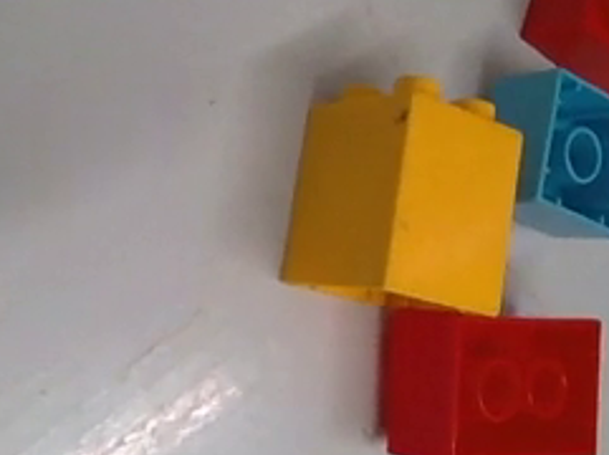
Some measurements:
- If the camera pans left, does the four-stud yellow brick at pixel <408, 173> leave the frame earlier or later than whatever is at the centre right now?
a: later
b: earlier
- b: earlier
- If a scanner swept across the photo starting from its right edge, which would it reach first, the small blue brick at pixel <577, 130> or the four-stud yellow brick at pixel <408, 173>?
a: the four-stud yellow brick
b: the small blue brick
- b: the small blue brick
